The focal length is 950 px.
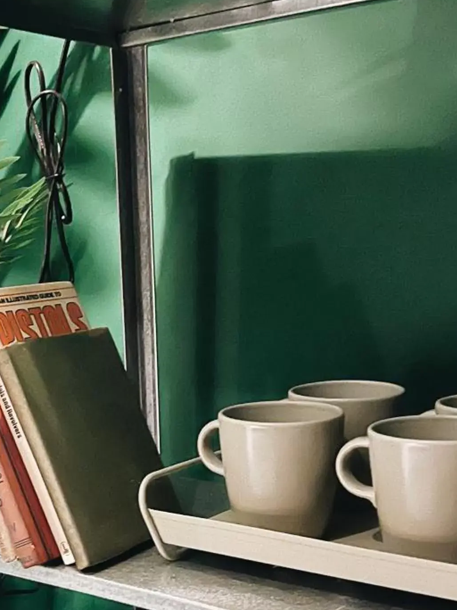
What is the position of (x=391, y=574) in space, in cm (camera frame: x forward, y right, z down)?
(74, 13, 21)

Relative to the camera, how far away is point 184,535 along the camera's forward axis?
85 cm

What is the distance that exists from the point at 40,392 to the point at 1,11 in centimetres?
43

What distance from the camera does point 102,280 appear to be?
134 cm

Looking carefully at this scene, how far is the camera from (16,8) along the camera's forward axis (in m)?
1.04

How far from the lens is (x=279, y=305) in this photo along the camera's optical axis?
1.19m

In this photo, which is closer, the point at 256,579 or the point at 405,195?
the point at 256,579

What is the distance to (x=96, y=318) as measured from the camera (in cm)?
135

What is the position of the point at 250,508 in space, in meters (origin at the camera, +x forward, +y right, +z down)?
(0.82, 0.02, 0.18)

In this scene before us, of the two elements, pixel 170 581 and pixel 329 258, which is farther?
pixel 329 258

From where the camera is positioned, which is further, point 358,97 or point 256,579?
point 358,97

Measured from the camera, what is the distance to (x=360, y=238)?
1.13 metres

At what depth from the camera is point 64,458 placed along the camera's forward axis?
2.87 ft

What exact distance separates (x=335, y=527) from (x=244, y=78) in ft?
1.95

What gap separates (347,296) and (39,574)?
496mm

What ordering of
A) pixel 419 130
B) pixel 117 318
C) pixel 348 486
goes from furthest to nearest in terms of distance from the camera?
pixel 117 318 > pixel 419 130 > pixel 348 486

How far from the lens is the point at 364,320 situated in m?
1.13

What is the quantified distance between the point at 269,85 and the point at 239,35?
2.8 inches

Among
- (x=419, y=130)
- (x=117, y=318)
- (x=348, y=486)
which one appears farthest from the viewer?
(x=117, y=318)

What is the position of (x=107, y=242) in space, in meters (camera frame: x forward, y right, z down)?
(1.33, -0.17, -0.09)

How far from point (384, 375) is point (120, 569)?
41 centimetres

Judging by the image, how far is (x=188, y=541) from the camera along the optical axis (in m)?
0.85

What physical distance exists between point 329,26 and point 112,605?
0.83 m
